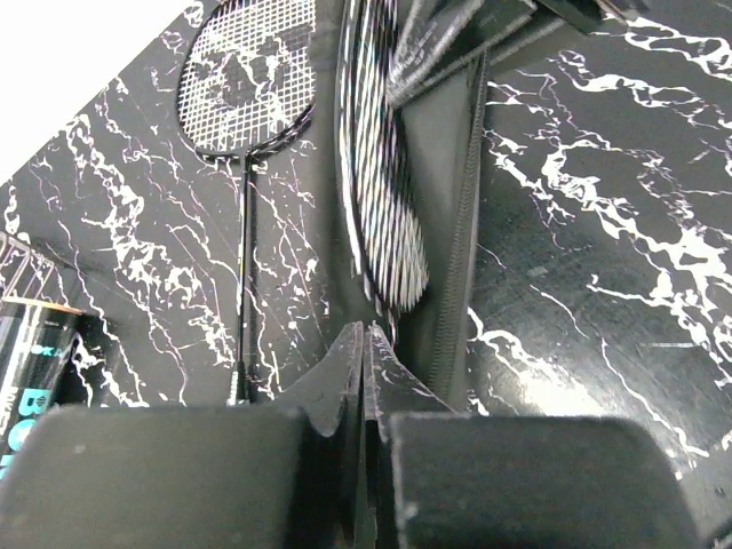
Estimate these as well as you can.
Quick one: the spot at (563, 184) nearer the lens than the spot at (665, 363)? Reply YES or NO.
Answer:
NO
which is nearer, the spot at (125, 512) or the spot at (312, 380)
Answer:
the spot at (125, 512)
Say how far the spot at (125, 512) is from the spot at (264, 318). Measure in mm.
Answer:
377 millimeters
